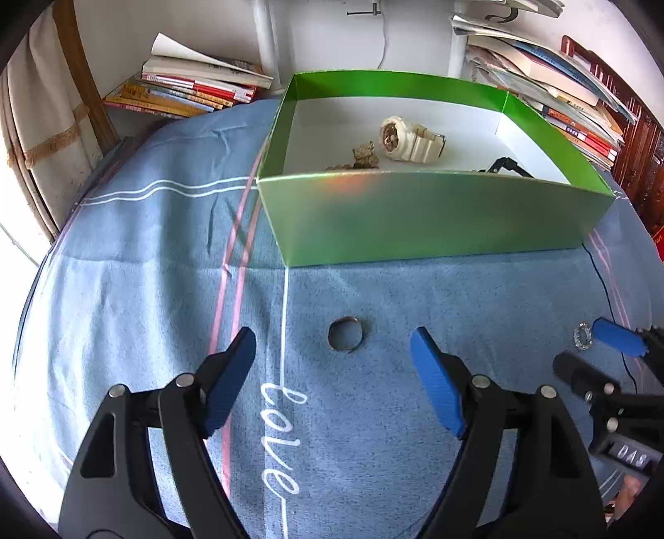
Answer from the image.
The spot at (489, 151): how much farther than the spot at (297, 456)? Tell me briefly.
The spot at (489, 151) is farther by 0.140 m.
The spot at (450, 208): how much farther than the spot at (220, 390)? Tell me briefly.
The spot at (450, 208) is farther by 0.051 m.
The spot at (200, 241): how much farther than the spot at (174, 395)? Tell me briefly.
The spot at (200, 241) is farther by 0.126 m.
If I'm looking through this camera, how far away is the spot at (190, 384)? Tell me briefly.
Roughly 0.067 m.
